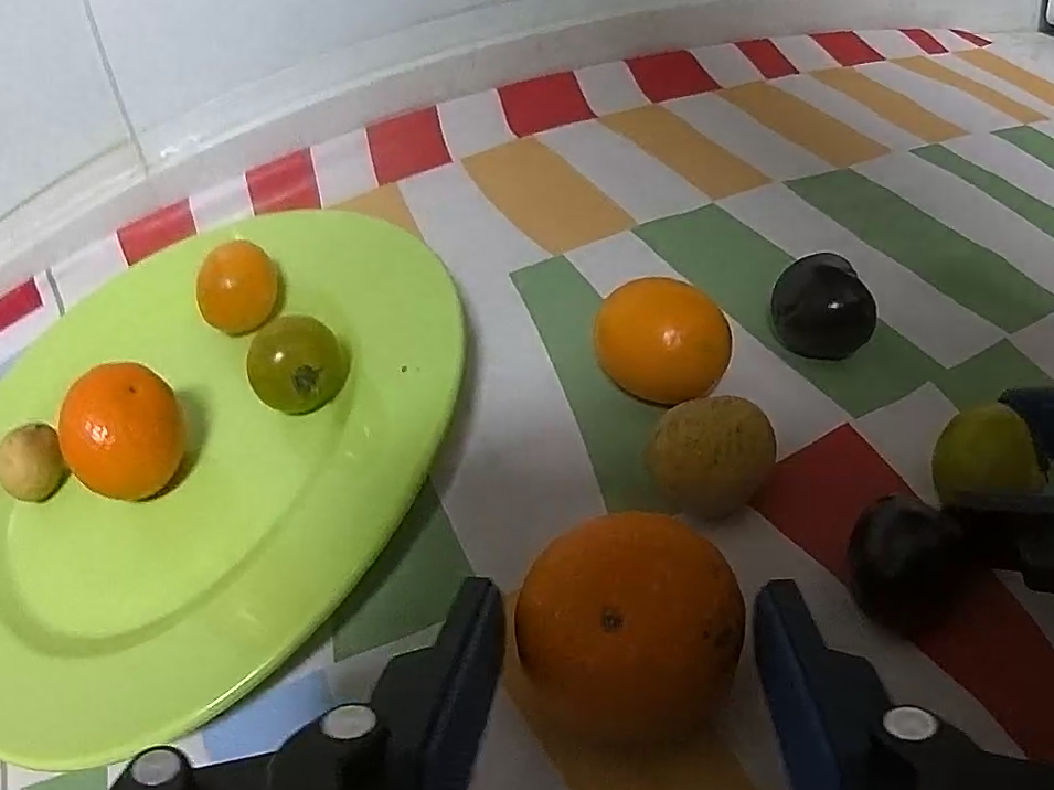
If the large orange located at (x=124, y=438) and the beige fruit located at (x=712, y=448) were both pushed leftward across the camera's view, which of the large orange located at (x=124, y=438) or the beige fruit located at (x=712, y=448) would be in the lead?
the large orange
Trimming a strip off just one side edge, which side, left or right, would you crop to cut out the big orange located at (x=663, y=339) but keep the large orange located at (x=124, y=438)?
right
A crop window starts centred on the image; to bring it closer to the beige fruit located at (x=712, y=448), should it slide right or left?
right
